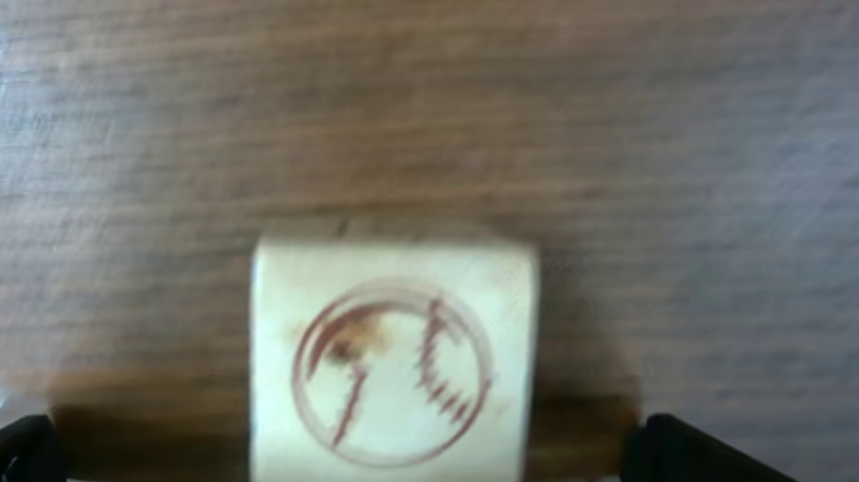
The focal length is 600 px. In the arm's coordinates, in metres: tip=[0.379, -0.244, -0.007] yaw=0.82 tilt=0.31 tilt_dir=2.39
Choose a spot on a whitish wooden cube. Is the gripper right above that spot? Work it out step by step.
Whitish wooden cube: pixel (394, 301)
Spot straight below the gripper: (347, 435)
Gap right in the picture ≈ 0.006 m
Gap up in the picture ≈ 0.030 m
Picture right, in the arm's axes = (cos(yaw), sin(yaw)) = (cos(0.82), sin(0.82)) = (0.682, 0.731)
Picture up, in the arm's axes = (-sin(yaw), cos(yaw)) = (-0.731, 0.682)
Move = gap right × picture right + gap up × picture up = 0.006 × (0.682, 0.731) + 0.030 × (-0.731, 0.682) = (-0.018, 0.025) m
New position = tip + move = (0.379, -0.244) + (-0.018, 0.025) = (0.361, -0.219) m
Distance to move = √((-0.018)² + 0.025²) = 0.031 m
Lined up (within 0.02 m)? 0.031 ≥ 0.02, so no
